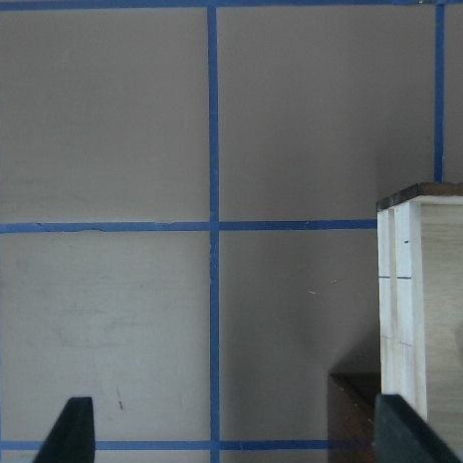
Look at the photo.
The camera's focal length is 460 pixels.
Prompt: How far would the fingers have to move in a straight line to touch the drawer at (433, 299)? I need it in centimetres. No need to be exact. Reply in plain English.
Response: The separation between the fingertips and the drawer at (433, 299) measures 29 centimetres.

